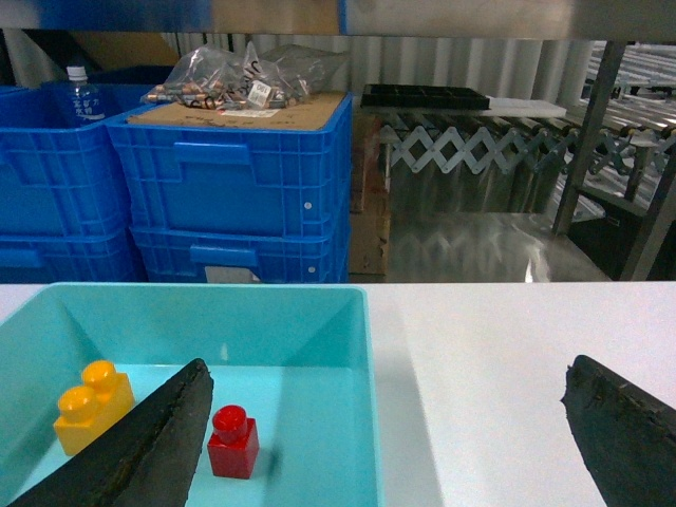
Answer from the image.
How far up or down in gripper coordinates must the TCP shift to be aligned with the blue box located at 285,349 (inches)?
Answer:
Down: 9.0 inches.
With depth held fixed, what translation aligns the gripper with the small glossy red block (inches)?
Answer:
Left: 3.8 inches, then down: 8.3 inches.
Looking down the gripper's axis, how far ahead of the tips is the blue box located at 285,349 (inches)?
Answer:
Around 10.3 inches.
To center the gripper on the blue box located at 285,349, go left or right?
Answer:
Left.
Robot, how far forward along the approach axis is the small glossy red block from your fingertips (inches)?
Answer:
Around 5.3 inches.
